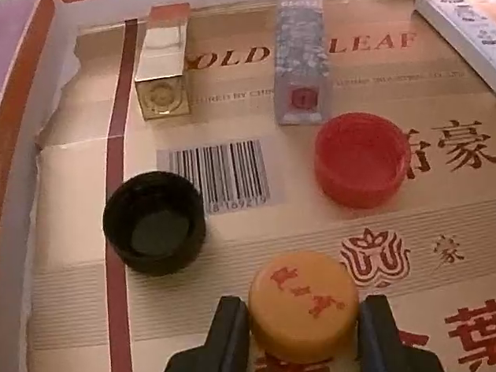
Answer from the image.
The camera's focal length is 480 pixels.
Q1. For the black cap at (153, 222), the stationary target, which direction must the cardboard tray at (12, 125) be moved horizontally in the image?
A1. right

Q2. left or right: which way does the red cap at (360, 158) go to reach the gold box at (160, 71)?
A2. left

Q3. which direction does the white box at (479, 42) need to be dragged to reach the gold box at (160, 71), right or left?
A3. left

